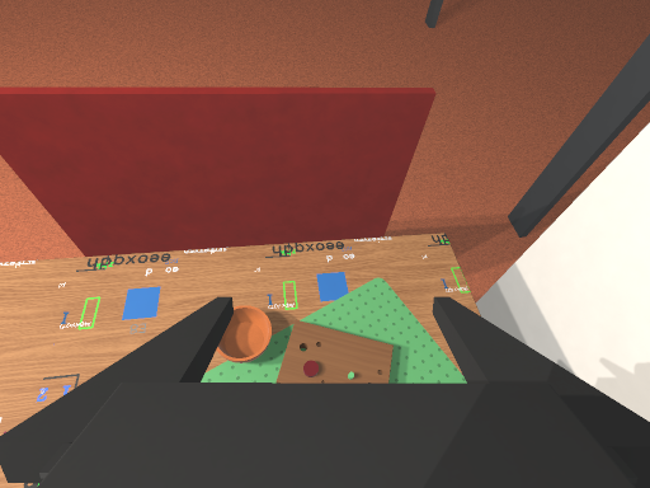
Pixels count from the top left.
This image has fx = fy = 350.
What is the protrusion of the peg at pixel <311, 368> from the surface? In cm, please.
0.7 centimeters
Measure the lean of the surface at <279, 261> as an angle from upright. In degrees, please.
90°
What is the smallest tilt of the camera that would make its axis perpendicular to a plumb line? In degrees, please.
54°
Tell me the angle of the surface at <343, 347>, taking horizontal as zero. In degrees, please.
0°
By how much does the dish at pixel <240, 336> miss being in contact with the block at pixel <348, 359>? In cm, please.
2.4 centimeters
